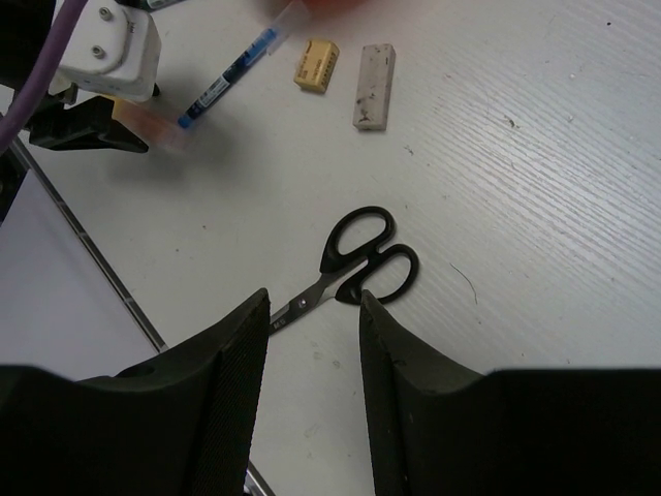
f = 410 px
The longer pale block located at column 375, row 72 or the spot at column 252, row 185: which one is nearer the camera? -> The longer pale block located at column 375, row 72
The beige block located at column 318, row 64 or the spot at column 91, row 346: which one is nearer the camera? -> The beige block located at column 318, row 64
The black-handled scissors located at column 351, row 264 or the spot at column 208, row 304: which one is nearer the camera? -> The black-handled scissors located at column 351, row 264
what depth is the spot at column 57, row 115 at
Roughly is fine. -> About 28 cm
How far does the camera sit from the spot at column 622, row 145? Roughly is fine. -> About 21 cm
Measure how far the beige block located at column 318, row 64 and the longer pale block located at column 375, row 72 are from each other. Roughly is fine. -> About 4 cm
